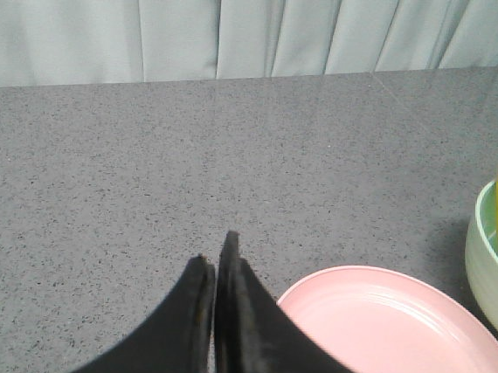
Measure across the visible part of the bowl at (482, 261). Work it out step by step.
Actual span: about 10.1 cm
Edge pixels: (483, 189), (483, 310)
Apparent span = 310 - 189 = 121 px
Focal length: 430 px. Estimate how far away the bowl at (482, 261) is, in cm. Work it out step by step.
Distance = focal length * actual span / apparent span = 430 * 10.1 / 121 = 35.9 cm
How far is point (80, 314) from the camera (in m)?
0.370
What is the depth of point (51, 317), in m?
0.367
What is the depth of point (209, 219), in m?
0.464
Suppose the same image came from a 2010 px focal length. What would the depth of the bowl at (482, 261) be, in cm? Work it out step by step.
Distance = focal length * actual span / apparent span = 2010 * 10.1 / 121 = 167.8 cm
